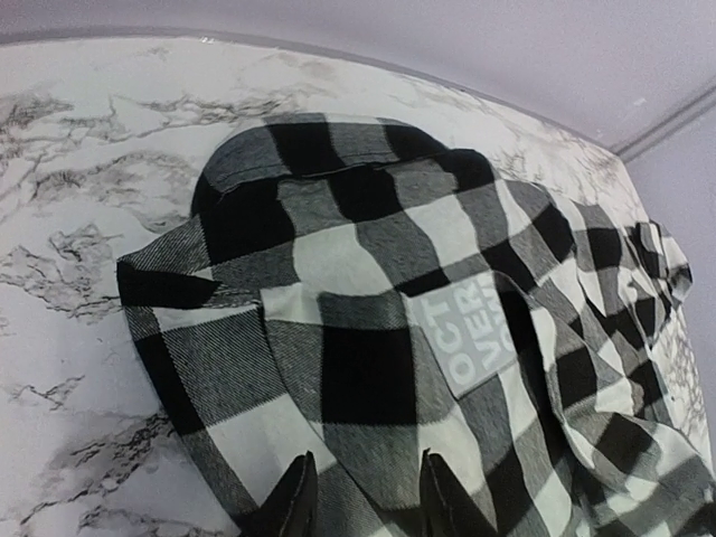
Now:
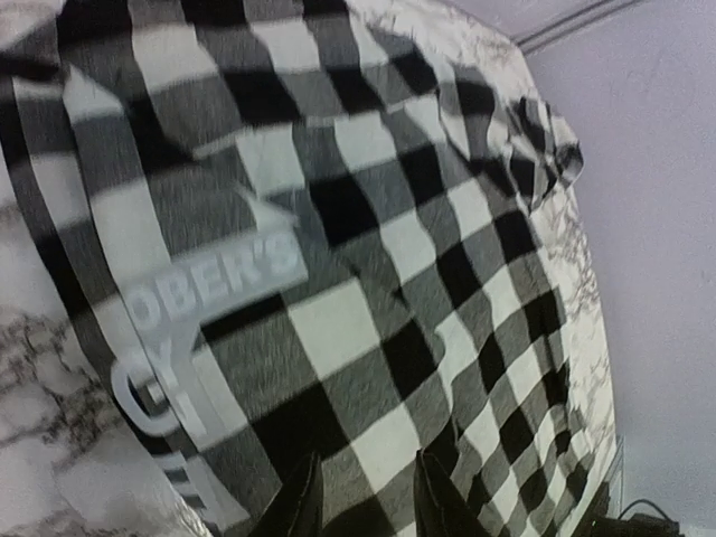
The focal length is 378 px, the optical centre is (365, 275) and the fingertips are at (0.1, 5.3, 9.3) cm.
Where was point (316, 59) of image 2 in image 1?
[472, 240]
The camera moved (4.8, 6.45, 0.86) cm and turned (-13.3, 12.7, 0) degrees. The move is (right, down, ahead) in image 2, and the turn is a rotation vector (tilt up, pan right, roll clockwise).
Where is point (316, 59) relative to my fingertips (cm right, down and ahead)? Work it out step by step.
In image 1: (472, 240)
Lens distortion: too large to triangulate
Estimated depth ≈ 21.5 cm
Right of the camera ≈ -3.2 cm
Down from the camera ≈ -13.9 cm
Offset = (right, down, depth) - fingertips = (-3.2, -13.9, 21.5) - (0.1, 5.3, 9.3) = (-3.3, -19.2, 12.2) cm
Is that point where the fingertips would close? no
